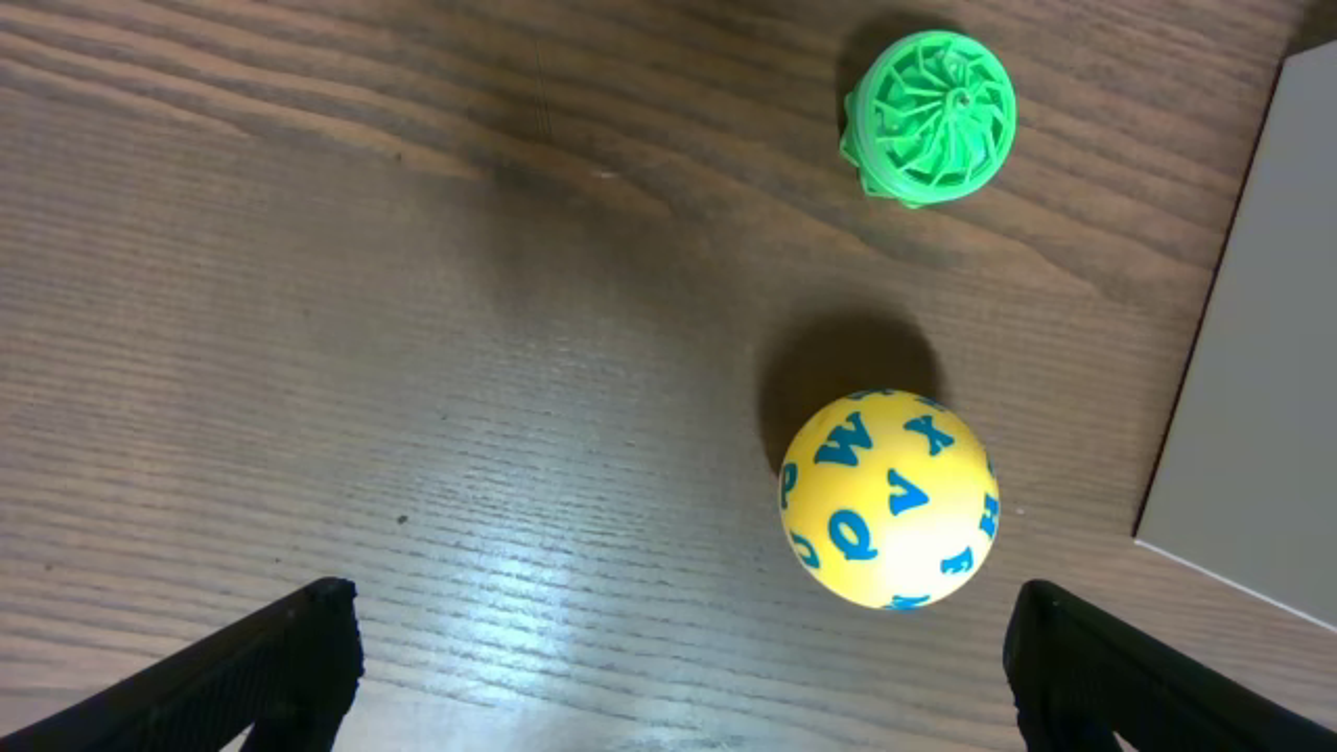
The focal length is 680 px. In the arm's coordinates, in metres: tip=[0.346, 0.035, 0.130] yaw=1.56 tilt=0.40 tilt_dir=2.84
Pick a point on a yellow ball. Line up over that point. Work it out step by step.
Yellow ball: at (888, 487)
Spot straight below the gripper: (623, 446)
Offset right in the picture ≈ 0.068 m
Offset up in the picture ≈ -0.001 m
Picture right, in the arm's axes = (cos(yaw), sin(yaw)) = (cos(1.56), sin(1.56)) = (0.011, 1.000)
Picture up, in the arm's axes = (-sin(yaw), cos(yaw)) = (-1.000, 0.011)
Move = offset right × picture right + offset up × picture up = 0.068 × (0.011, 1.000) + (-0.001) × (-1.000, 0.011) = (0.002, 0.068) m
New position = tip + move = (0.346, 0.035) + (0.002, 0.068) = (0.348, 0.103) m
Distance to move = √(0.002² + 0.068²) = 0.068 m
Lined up before moving (within 0.02 m)? 0.068 ≥ 0.02, so no
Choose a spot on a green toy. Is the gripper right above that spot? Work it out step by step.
Green toy: at (930, 105)
Spot straight below the gripper: (623, 446)
Offset right in the picture ≈ 0.092 m
Offset up in the picture ≈ 0.109 m
Picture right, in the arm's axes = (cos(yaw), sin(yaw)) = (cos(1.56), sin(1.56)) = (0.011, 1.000)
Picture up, in the arm's axes = (-sin(yaw), cos(yaw)) = (-1.000, 0.011)
Move = offset right × picture right + offset up × picture up = 0.092 × (0.011, 1.000) + 0.109 × (-1.000, 0.011) = (-0.108, 0.093) m
New position = tip + move = (0.346, 0.035) + (-0.108, 0.093) = (0.238, 0.128) m
Distance to move = √((-0.108)² + 0.093²) = 0.143 m
Lined up (within 0.02 m)? 0.143 ≥ 0.02, so no
